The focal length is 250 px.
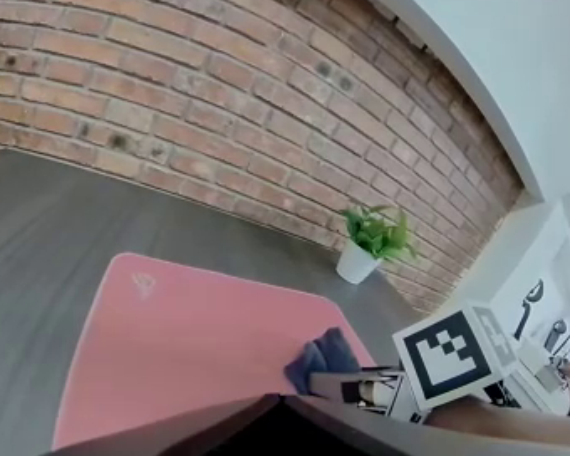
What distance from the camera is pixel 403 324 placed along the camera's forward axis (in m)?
0.56

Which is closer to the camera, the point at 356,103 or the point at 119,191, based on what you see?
the point at 119,191

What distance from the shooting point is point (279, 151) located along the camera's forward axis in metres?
0.67

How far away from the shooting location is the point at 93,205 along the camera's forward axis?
40.6 centimetres

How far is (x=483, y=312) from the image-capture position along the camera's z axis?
0.16 meters

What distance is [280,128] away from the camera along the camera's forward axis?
2.115 ft

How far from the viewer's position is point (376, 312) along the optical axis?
55.0cm

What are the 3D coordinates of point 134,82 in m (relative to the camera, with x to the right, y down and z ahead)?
(-0.335, -0.344, 0.507)

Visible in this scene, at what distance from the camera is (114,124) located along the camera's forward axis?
52.6 centimetres

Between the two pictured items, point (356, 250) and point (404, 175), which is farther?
point (404, 175)

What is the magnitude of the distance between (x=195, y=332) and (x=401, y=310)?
583 mm

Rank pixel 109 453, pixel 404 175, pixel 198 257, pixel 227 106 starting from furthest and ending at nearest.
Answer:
1. pixel 404 175
2. pixel 227 106
3. pixel 198 257
4. pixel 109 453

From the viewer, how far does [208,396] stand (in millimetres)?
196

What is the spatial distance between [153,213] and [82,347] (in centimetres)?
35.2

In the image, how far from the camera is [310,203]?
0.75 m

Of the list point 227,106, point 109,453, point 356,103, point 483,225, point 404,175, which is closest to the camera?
point 109,453

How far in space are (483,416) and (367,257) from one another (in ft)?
1.61

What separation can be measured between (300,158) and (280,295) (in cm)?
40.9

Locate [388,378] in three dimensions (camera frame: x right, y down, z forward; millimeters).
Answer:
(88, 123, 179)

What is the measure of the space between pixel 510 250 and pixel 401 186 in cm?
75.0

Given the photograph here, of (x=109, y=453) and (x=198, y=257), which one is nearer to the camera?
(x=109, y=453)

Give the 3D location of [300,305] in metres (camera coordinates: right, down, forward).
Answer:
(0.029, 0.136, 0.427)

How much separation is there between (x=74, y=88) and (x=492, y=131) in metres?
1.32
